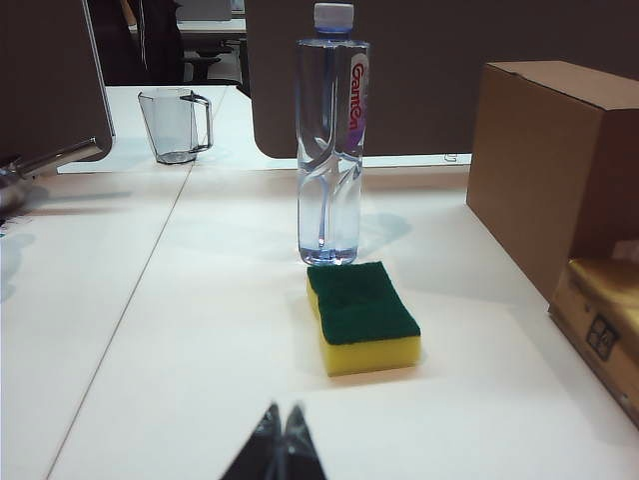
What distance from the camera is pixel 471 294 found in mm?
417

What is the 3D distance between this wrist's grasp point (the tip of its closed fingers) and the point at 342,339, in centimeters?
22.4

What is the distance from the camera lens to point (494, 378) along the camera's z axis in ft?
1.066

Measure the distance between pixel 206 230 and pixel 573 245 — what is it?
0.375m

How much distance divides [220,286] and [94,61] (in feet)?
1.221

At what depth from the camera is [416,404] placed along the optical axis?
0.304 meters

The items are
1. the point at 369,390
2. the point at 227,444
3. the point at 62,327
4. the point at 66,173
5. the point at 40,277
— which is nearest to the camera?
the point at 227,444

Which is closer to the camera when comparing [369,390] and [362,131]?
[369,390]

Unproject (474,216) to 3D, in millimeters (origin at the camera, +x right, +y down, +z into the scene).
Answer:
(183, -31, 566)

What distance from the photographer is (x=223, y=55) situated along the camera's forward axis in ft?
11.113

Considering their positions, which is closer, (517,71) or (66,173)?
(517,71)

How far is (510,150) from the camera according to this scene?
46.2 centimetres

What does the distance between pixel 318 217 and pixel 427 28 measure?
35.8 cm

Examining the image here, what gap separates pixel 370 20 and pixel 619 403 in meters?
0.525

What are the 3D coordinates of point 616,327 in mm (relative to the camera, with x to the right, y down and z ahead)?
(193, 58, 305)

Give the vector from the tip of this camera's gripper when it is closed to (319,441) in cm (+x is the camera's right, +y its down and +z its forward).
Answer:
(0.4, 8.4, 18.3)

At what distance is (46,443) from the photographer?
27.5cm

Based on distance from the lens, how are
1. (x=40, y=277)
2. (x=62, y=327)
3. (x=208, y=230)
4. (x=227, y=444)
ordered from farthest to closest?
(x=208, y=230)
(x=40, y=277)
(x=62, y=327)
(x=227, y=444)

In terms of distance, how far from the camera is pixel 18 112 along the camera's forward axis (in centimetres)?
59.4

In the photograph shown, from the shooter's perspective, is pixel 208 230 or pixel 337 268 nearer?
pixel 337 268

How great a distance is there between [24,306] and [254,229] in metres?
0.233

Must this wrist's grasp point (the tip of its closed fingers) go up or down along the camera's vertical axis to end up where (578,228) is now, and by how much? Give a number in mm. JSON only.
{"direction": "up", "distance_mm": 48}

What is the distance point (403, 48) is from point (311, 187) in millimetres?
326

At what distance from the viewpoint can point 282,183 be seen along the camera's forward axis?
0.660 metres

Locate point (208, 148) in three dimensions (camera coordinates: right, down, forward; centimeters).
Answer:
(-19.8, -15.3, 74.9)

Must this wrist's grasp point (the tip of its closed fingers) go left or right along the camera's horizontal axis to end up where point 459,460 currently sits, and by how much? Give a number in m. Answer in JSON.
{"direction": "right", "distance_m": 0.087}

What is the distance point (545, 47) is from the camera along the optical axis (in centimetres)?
64.8
